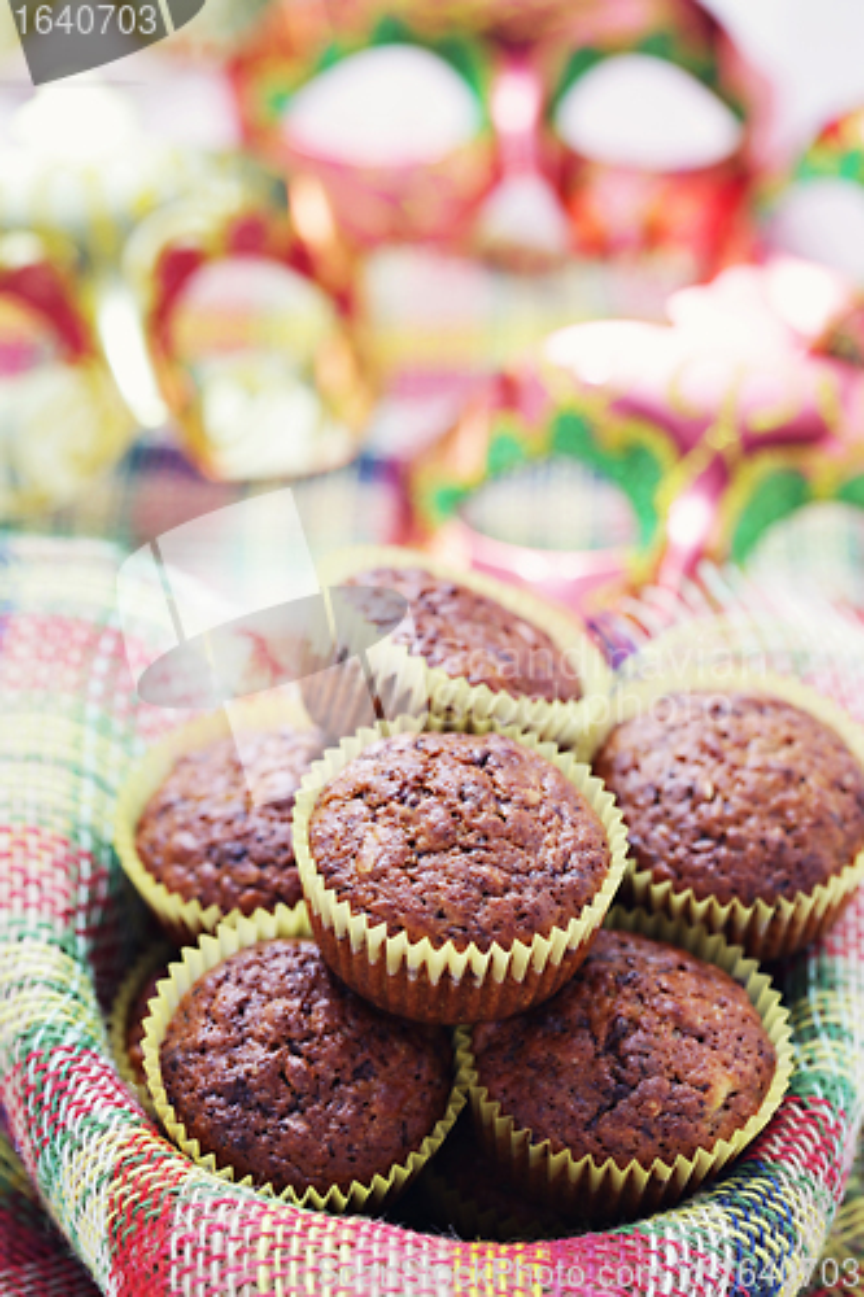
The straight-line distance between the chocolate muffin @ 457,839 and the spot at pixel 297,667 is 2.9 inches.
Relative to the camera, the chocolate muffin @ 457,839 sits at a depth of 15.4 inches.
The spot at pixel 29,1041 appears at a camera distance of 15.6 inches.
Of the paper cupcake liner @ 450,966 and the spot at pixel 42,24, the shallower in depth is the paper cupcake liner @ 450,966.
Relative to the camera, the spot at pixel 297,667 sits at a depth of 17.5 inches.
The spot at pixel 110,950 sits 17.5 inches from the camera.
